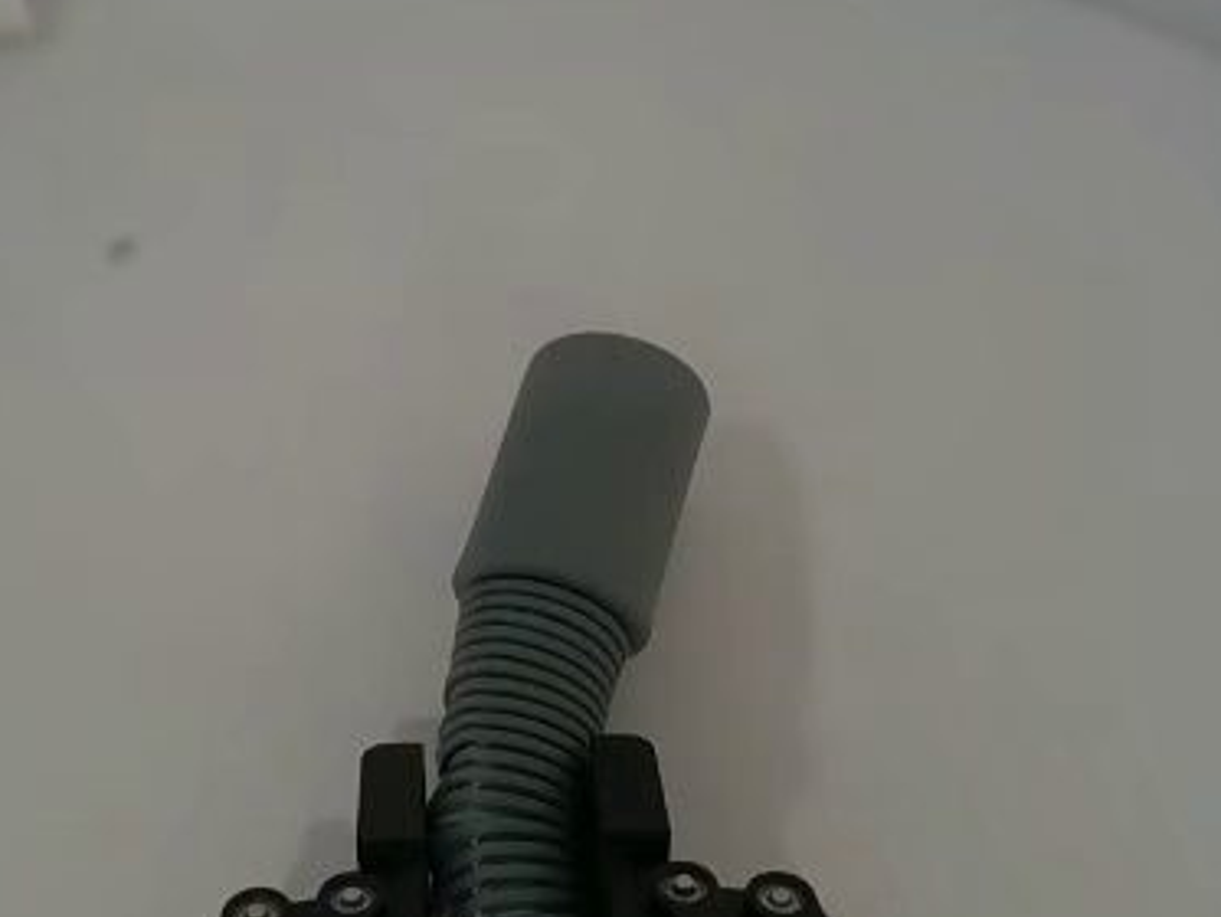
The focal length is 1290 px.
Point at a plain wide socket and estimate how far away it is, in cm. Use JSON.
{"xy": [587, 466], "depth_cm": 18.1}
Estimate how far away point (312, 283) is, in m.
0.216
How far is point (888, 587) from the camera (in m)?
0.183
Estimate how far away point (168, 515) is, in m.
0.198
